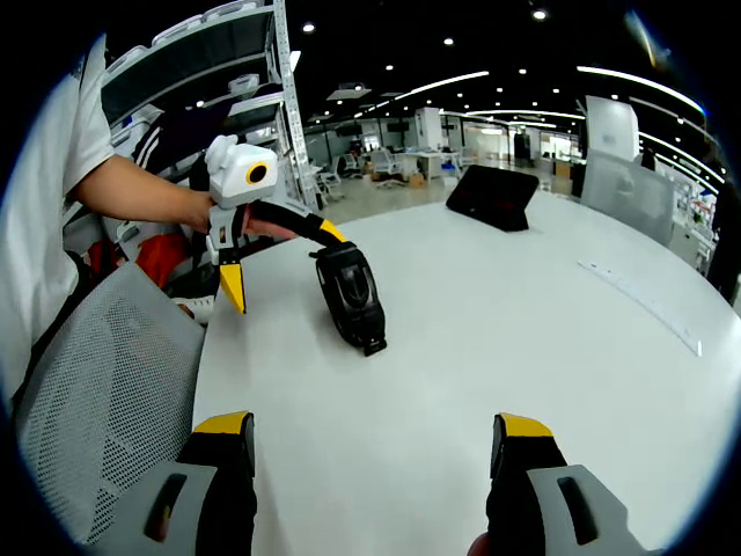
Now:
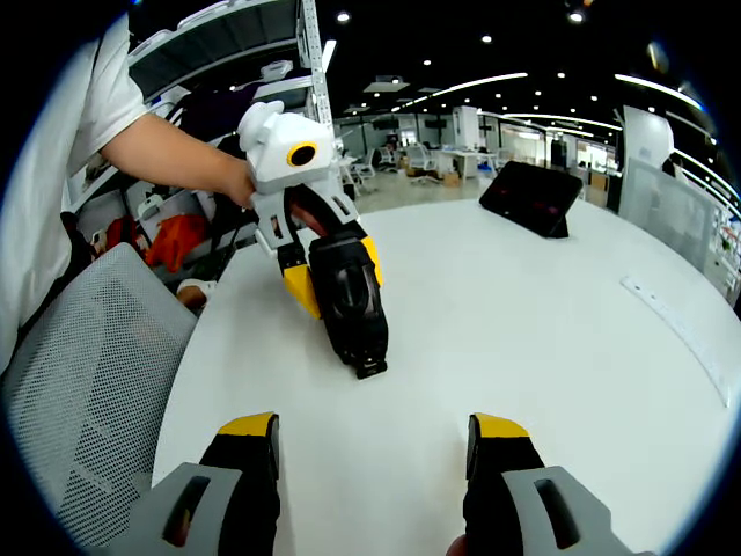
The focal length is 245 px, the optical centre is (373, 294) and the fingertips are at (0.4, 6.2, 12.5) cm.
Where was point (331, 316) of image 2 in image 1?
[341, 308]
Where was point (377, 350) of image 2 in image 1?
[378, 332]
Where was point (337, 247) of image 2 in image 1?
[342, 254]
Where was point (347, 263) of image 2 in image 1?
[352, 266]
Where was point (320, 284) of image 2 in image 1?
[331, 283]
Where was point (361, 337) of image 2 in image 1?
[365, 323]
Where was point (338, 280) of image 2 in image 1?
[347, 279]
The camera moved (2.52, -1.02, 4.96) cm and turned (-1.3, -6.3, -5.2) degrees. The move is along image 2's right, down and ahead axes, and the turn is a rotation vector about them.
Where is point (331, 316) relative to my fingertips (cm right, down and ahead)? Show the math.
In image 1: (341, 308)
Lens distortion: small
Corrected for the turn = (341, 308) rotated by (1.3, 6.3, 5.2) degrees = (367, 301)
Shift in x = 367 - 331 = 36 px
Pixels from centre = 367 - 373 = -6 px
Depth = (focal length × move right - pixels from centre × move ahead) / shift = (245 × 2.52 - (-6) × 4.96) / 36 = (617.4 - (-29.76)) / 36 = 647.16 / 36 = 18.0 cm
Right of the camera = (x - centre x) × depth / focal length = (331 - 373) × 18.0 / 245 = -3.1 cm
Down from the camera = (y - centre y) × depth / focal length = (316 - 294) × 18.0 / 245 = 1.6 cm
Offset = (right, down, depth) - fingertips = (-3.1, 1.6, 18.0) - (0.4, 6.2, 12.5) = (-3.5, -4.6, 5.5) cm
Between the fingers? no
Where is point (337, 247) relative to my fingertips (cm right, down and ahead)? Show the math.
In image 1: (342, 254)
Lens distortion: small
Corrected for the turn = (342, 254) rotated by (1.3, 6.3, 5.2) degrees = (373, 247)
Shift in x = 373 - 337 = 36 px
Pixels from centre = 373 - 373 = 0 px
Depth = (focal length × move right - pixels from centre × move ahead) / shift = (245 × 2.52 - 0 × 4.96) / 36 = (617.4 - 0) / 36 = 617.4 / 36 = 17.1 cm
Right of the camera = (x - centre x) × depth / focal length = (337 - 373) × 17.1 / 245 = -2.5 cm
Down from the camera = (y - centre y) × depth / focal length = (247 - 294) × 17.1 / 245 = -3.3 cm
Offset = (right, down, depth) - fingertips = (-2.5, -3.3, 17.1) - (0.4, 6.2, 12.5) = (-2.9, -9.5, 4.6) cm
Between the fingers? no
